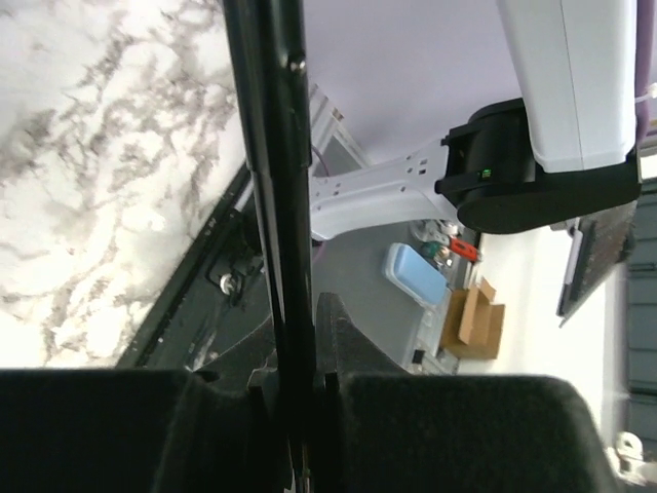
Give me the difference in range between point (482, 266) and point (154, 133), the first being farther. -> ~228.5 cm.
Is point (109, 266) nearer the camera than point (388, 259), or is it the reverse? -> Point (109, 266).
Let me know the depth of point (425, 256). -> ~89.8 cm.
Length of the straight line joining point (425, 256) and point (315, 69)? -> ~45.2 cm.
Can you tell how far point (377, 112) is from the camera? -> ~72.7 cm.
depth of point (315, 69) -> ~69.2 cm.
